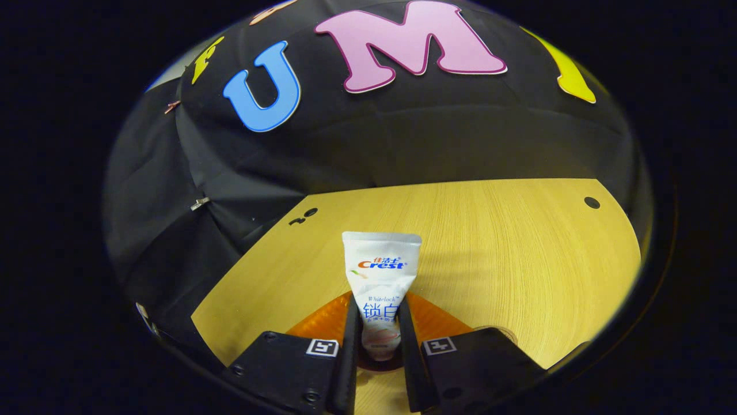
what's the real distance the toothpaste at (380, 271) to the desktop at (518, 248)
(A) 174 millimetres
(B) 257 millimetres
(C) 381 millimetres
(D) 564 millimetres
Answer: B
what's the real distance pixel (304, 343) to pixel (448, 229)
(A) 328 millimetres
(B) 179 millimetres
(C) 602 millimetres
Answer: A
what's the real distance pixel (496, 127) to pixel (352, 193)
(A) 255 millimetres
(B) 360 millimetres
(C) 508 millimetres
Answer: C
